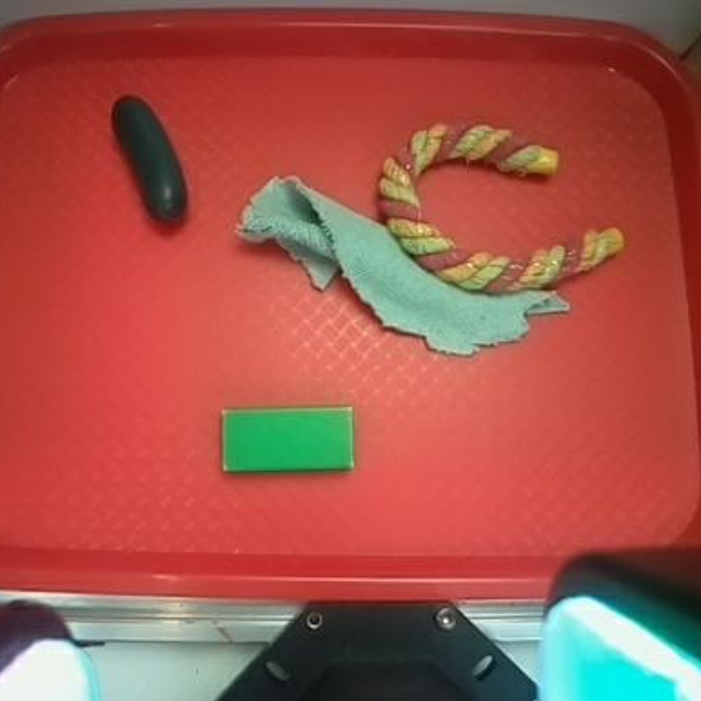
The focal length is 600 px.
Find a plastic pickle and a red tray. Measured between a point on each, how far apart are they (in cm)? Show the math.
Plastic pickle: at (149, 157), depth ≈ 28.6 cm
Red tray: at (318, 565), depth ≈ 27.2 cm
Difference across the image ≈ 21.0 cm
Depth difference = 28.6 - 27.2 = 1.4 cm
Straight-line distance = sqrt(difference across the image^2 + depth difference^2) = sqrt(21.0^2 + 1.4^2) = 21.0 cm
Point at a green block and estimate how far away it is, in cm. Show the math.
Location: (287, 440)
Edge pixels: (222, 440), (353, 440)
Span in pixels = 353 - 222 = 131 px
Physical span ≈ 6.0 cm
Depth = focal length * physical span / span in pixels = 600 * 6.0 / 131 = 27.5 cm
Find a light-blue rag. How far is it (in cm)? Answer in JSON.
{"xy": [391, 284], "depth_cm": 28.3}
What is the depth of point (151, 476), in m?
0.281
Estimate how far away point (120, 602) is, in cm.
27.7
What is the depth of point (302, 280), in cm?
29.3
